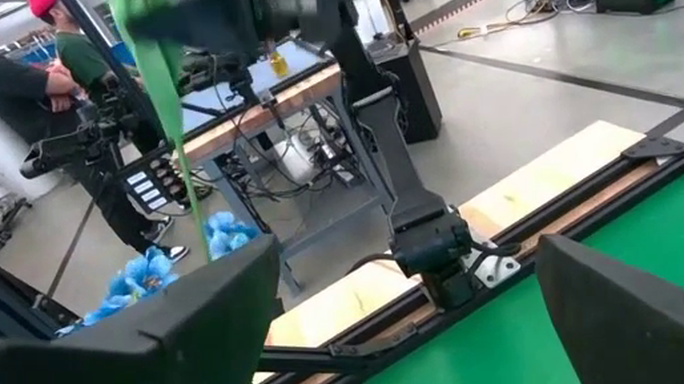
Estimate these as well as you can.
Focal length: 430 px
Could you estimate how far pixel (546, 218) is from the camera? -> ~23.0 inches
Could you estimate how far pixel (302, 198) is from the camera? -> ~93.7 inches
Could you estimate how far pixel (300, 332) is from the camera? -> ~25.4 inches
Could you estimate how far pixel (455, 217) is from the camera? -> ~19.1 inches
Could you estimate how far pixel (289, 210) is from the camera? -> ~92.0 inches
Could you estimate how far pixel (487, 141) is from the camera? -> ~93.2 inches
